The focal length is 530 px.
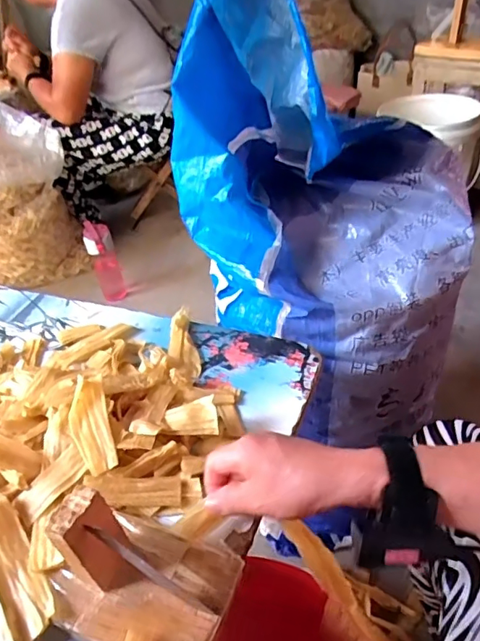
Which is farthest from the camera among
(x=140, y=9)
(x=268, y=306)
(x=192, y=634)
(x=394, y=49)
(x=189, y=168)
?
(x=394, y=49)

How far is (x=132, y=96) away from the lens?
4.772ft

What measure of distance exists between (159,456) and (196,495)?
4.5cm

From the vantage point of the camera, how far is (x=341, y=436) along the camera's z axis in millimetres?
725

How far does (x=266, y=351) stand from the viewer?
578 mm

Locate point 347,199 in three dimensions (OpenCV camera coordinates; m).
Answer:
(0.139, -0.155, 0.683)

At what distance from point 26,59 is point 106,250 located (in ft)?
1.84

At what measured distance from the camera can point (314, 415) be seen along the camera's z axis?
2.341 ft

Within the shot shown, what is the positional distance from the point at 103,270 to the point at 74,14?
60.6 centimetres

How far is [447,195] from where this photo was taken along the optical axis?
62.7cm

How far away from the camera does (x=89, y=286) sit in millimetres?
1613

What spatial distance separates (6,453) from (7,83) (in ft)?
4.49

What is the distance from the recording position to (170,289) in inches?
57.41

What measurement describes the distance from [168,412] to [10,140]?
1.18 m

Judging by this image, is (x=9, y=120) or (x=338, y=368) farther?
(x=9, y=120)

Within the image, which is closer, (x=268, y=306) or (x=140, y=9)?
(x=268, y=306)

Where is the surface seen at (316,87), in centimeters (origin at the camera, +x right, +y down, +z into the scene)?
(7.5, -22.5, 52.3)

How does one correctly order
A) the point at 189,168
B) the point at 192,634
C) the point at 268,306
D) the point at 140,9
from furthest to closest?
the point at 140,9 > the point at 268,306 > the point at 189,168 > the point at 192,634

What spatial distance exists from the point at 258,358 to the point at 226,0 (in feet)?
1.17

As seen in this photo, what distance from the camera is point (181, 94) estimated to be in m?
0.55

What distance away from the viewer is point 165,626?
1.109 ft

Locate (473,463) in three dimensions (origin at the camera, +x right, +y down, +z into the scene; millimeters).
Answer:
(154, 94, 338)

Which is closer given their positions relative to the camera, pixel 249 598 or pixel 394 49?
pixel 249 598
